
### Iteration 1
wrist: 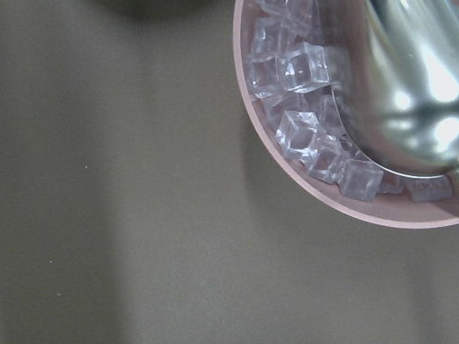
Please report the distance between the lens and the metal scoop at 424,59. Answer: 8.6 inches.
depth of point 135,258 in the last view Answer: 12.4 inches.

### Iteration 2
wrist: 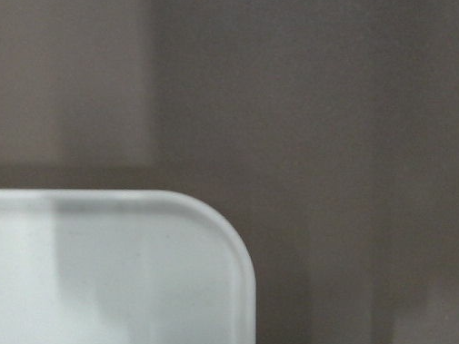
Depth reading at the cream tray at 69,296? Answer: 6.7 inches.
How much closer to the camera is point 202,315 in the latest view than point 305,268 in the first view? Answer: 6.3 inches.
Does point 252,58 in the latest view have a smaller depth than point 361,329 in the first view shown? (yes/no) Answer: Yes.
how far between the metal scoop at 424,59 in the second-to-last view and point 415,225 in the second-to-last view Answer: 3.4 inches.
